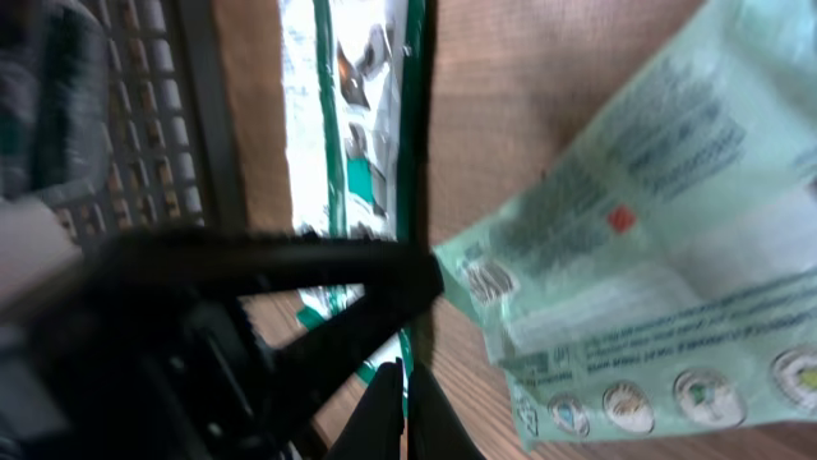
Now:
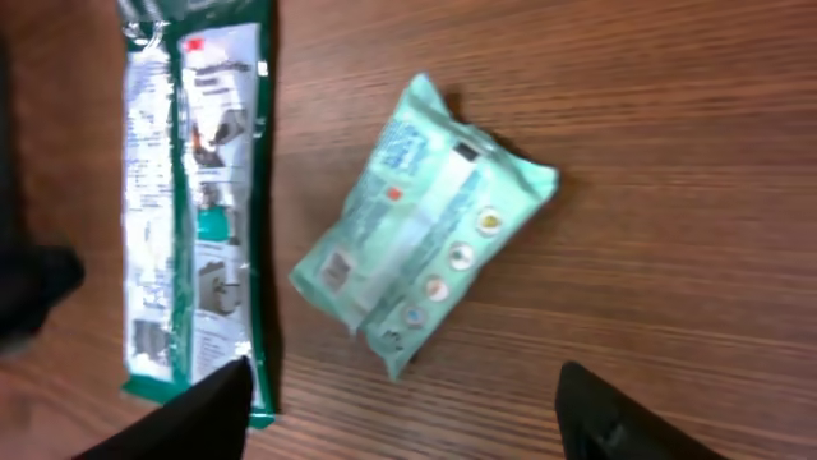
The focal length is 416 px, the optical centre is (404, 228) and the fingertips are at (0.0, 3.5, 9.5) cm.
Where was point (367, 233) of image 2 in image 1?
[548, 264]
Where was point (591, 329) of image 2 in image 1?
out of view
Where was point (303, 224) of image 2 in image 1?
[463, 199]
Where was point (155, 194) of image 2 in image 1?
[310, 130]
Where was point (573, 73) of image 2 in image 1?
out of view
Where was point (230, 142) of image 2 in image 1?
[375, 74]
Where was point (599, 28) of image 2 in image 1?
out of view
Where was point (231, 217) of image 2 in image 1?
[375, 179]
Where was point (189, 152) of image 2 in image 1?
[336, 84]
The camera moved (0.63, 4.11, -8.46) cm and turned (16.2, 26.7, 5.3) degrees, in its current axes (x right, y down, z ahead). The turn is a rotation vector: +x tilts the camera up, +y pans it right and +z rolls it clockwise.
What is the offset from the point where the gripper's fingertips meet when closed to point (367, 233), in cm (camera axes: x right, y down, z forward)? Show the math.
Match in image 1: (548, 264)
Lens distortion: small
Without the rotation = (548, 264) rotated by (-16.2, -26.7, -5.3) degrees = (358, 381)
Disparity in y = 381 - 233 = 148 px
Pixels from centre = 381 - 228 = 153 px
Depth = (focal length * move down - pixels from centre * move ahead) / disparity = (416 * 4.11 - 153 * (-8.46)) / 148 = (1709.76 - (-1294.38)) / 148 = 3004.14 / 148 = 20.3 cm
Right of the camera = (x - centre x) * depth / focal length = (367 - 404) * 20.3 / 416 = -1.8 cm
Down from the camera = (y - centre y) * depth / focal length = (233 - 228) * 20.3 / 416 = 0.2 cm
From the fingertips = (right, down, depth) - fingertips = (-1.8, 0.2, 20.3) - (0.0, 3.5, 9.5) = (-1.8, -3.3, 10.8) cm
Between the fingers? no
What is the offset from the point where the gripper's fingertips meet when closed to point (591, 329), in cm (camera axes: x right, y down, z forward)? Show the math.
Match in image 1: out of view, so can't triangulate
Estimated depth ~ 18.0 cm
Right of the camera = (x - centre x) * depth / focal length = (591 - 404) * 18.0 / 416 = 8.1 cm
Down from the camera = (y - centre y) * depth / focal length = (329 - 228) * 18.0 / 416 = 4.4 cm
From the fingertips = (right, down, depth) - fingertips = (8.1, 4.4, 18.0) - (0.0, 3.5, 9.5) = (8.1, 0.9, 8.5) cm
Between the fingers? no
